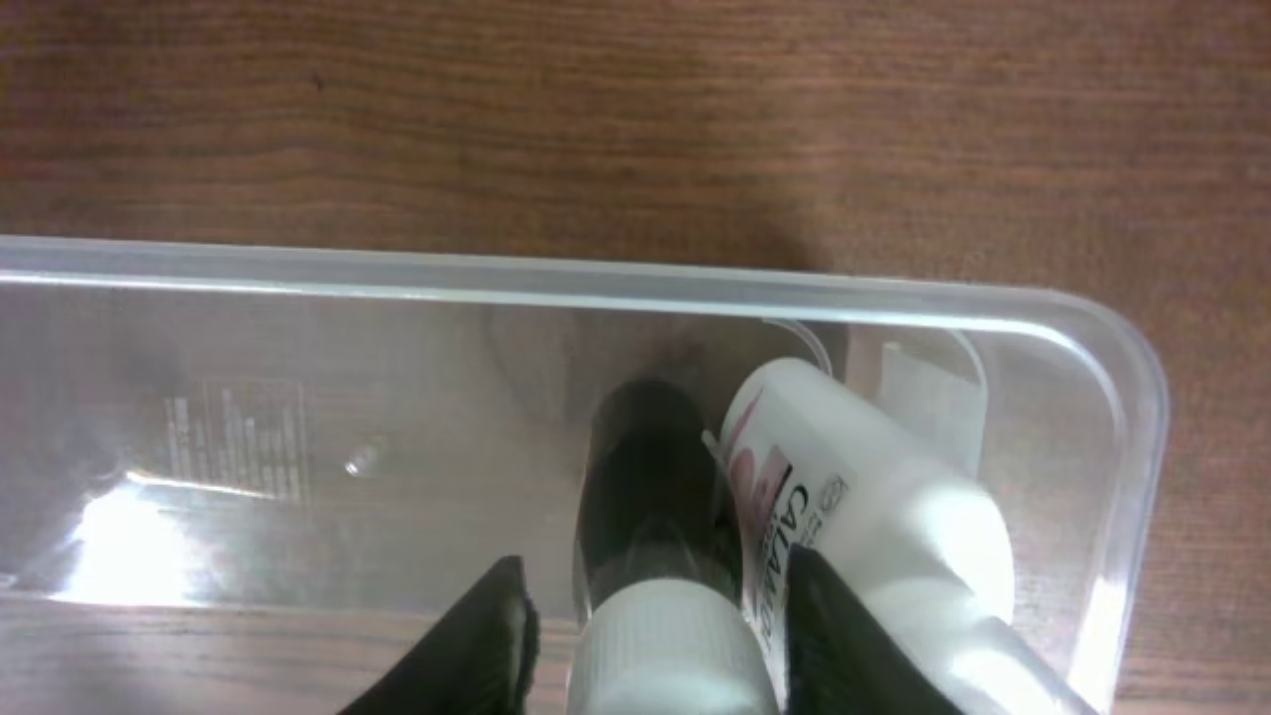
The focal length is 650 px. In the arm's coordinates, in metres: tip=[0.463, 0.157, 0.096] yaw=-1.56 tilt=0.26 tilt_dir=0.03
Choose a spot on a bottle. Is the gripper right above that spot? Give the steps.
Bottle: at (668, 658)
Going straight down, the gripper lands at: (628, 591)
Error right in the picture ≈ 0.005 m
Error up in the picture ≈ 0.000 m
Picture right, in the arm's axes = (cos(yaw), sin(yaw)) = (cos(-1.56), sin(-1.56)) = (0.011, -1.000)
Picture up, in the arm's axes = (-sin(yaw), cos(yaw)) = (1.000, 0.011)
Move = error right · picture right + error up · picture up = 0.005 · (0.011, -1.000) + 0.000 · (1.000, 0.011) = (0.000, -0.005) m
Goal = tip + move = (0.463, 0.157) + (0.000, -0.005) = (0.463, 0.152) m
Distance to move = √(0.000² + (-0.005)²) = 0.005 m
Lined up (within 0.02 m)? 0.005 < 0.02, so yes
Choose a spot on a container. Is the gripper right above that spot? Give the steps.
Container: at (292, 414)
Going straight down, the gripper lands at: (628, 591)
Error right in the picture ≈ -0.106 m
Error up in the picture ≈ -0.003 m
Picture right, in the arm's axes = (cos(yaw), sin(yaw)) = (cos(-1.56), sin(-1.56)) = (0.011, -1.000)
Picture up, in the arm's axes = (-sin(yaw), cos(yaw)) = (1.000, 0.011)
Move = error right · picture right + error up · picture up = -0.106 · (0.011, -1.000) + (-0.003) · (1.000, 0.011) = (-0.004, 0.106) m
Goal = tip + move = (0.463, 0.157) + (-0.004, 0.106) = (0.459, 0.263) m
Distance to move = √((-0.004)² + 0.106²) = 0.106 m
Lined up (within 0.02 m)? 0.106 ≥ 0.02, so no
